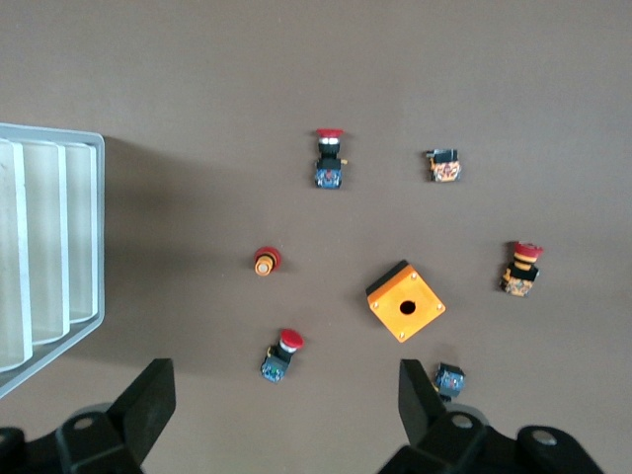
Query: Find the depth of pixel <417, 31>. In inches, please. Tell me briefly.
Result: Pixel <417, 31> has a depth from the camera of 20 inches.
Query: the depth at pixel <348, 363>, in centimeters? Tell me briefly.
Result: Pixel <348, 363> sits 60 centimeters from the camera.
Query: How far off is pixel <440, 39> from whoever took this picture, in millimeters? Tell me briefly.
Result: Relative to the camera, pixel <440, 39> sits at a depth of 499 millimeters.
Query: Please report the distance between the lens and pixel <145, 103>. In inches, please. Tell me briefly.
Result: Measured from the camera, pixel <145, 103> is 21 inches away.
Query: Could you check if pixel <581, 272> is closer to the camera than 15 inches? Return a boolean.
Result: False
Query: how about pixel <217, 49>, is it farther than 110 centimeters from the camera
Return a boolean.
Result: False
